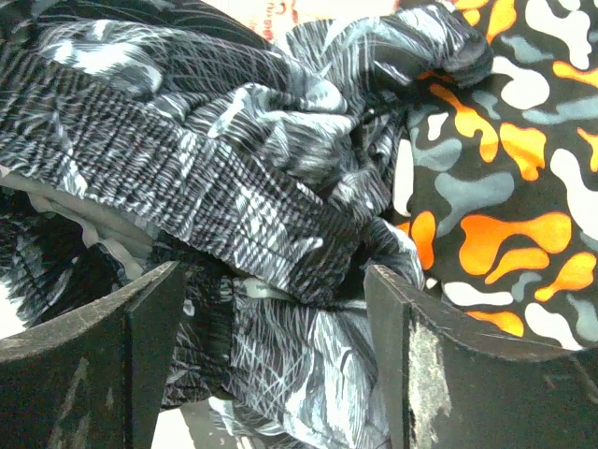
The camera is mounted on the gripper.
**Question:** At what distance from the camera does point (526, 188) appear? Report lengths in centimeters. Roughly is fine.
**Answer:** 25 centimeters.

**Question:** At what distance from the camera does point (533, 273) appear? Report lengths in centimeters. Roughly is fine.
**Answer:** 27 centimeters.

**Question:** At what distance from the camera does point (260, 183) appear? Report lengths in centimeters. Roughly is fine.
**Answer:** 16 centimeters.

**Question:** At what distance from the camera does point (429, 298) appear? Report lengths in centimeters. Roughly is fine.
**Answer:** 10 centimeters.

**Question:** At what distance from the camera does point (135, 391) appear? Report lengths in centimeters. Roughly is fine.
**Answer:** 10 centimeters.

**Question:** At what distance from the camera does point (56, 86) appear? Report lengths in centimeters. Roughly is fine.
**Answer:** 13 centimeters.

